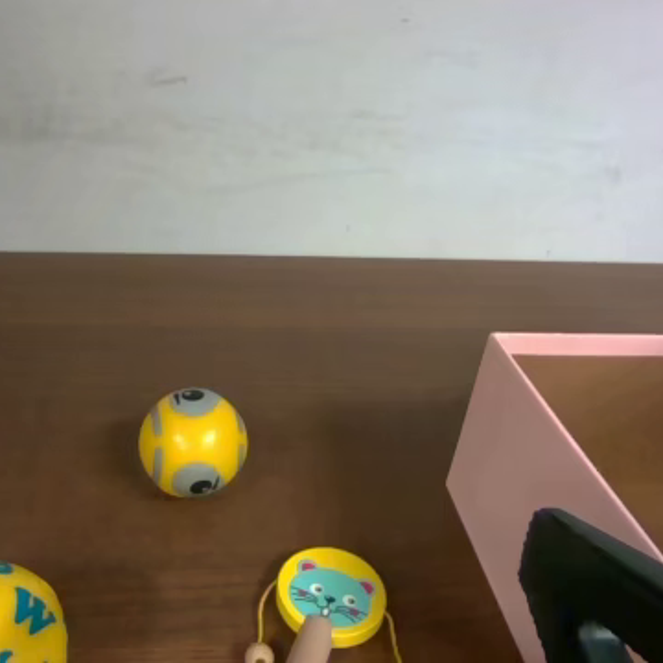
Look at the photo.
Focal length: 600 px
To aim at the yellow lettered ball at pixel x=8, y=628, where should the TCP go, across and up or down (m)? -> 0.082 metres left; 0.111 metres down.
